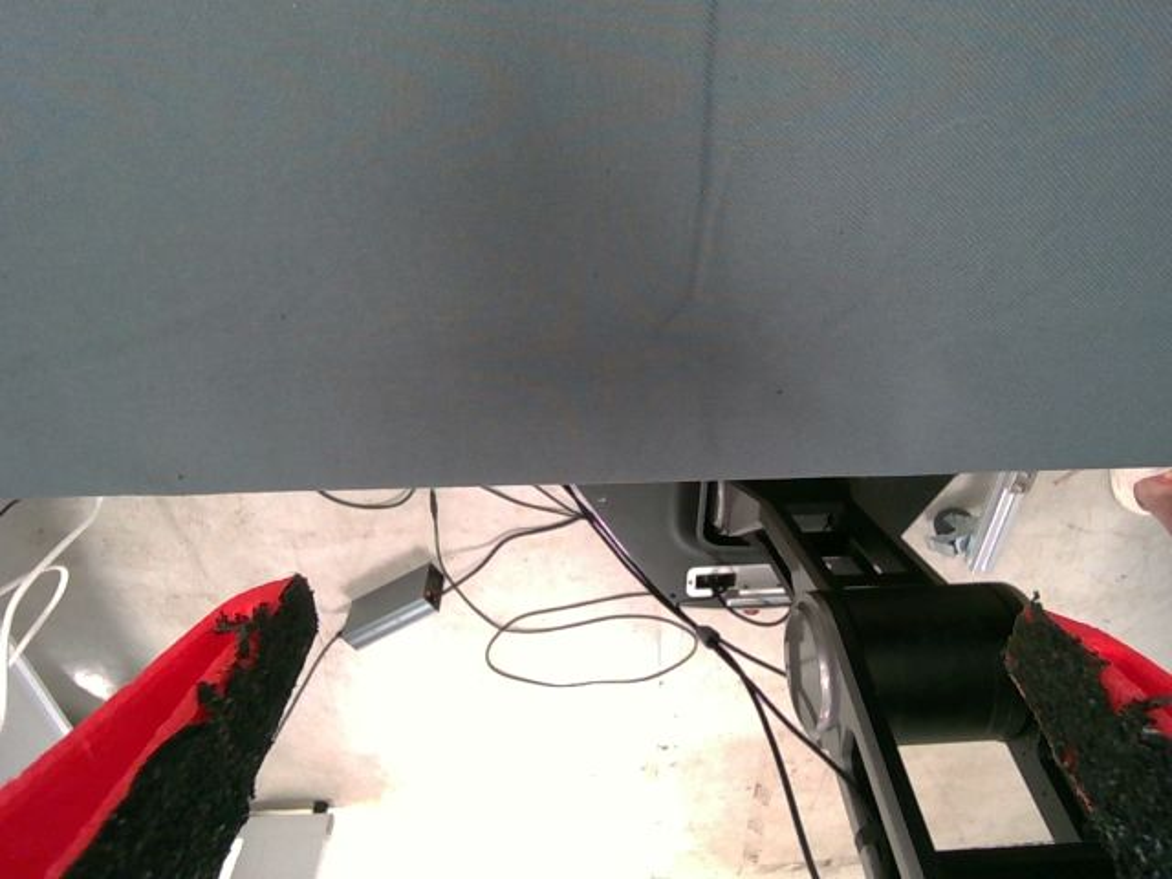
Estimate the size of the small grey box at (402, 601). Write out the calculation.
Physical size ≈ 22.1 cm
Endpoints: (340, 632), (442, 582)
Size in the image = sqrt((442 - 340)^2 + (632 - 582)^2) = 114 px
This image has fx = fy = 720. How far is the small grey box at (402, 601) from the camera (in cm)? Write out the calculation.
Distance = focal length * physical size / size in the image = 720 * 22.1 / 114 = 139.6 cm
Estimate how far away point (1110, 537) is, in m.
1.435
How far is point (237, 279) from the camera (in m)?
0.207
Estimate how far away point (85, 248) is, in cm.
20.0
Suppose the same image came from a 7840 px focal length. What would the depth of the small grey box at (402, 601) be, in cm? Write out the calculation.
Distance = focal length * physical size / size in the image = 7840 * 22.1 / 114 = 1519.9 cm
